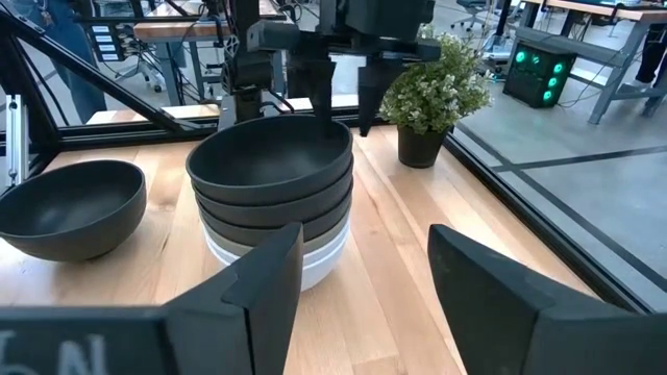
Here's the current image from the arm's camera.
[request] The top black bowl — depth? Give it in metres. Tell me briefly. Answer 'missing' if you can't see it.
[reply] The top black bowl has a depth from the camera of 0.380 m.
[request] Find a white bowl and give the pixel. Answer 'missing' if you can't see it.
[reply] (324,255)
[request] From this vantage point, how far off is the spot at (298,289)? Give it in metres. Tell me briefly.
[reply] Measured from the camera, the spot at (298,289) is 0.097 m away.
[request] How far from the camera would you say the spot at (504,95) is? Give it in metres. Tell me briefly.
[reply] From the viewpoint of this photo, the spot at (504,95) is 3.656 m away.
